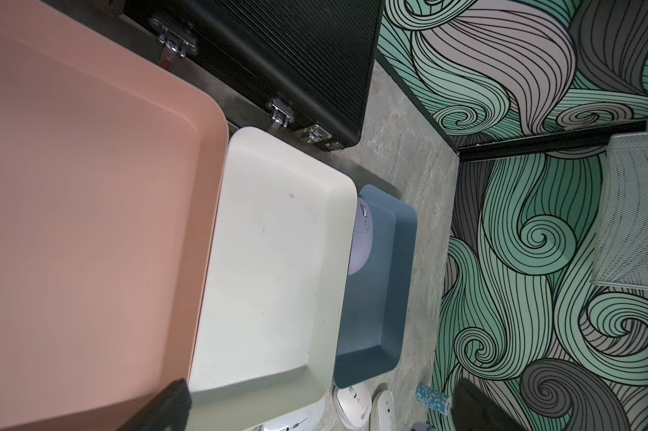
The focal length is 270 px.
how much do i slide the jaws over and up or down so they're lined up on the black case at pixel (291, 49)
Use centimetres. Left 3 cm, up 12 cm
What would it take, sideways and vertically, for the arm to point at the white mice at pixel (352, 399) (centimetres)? Right 5 cm, down 31 cm
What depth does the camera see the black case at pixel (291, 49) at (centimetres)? 24 cm
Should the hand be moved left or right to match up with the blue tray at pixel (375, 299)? Right
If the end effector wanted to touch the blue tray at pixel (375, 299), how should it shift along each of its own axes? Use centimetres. Right 10 cm, down 22 cm, forward 32 cm
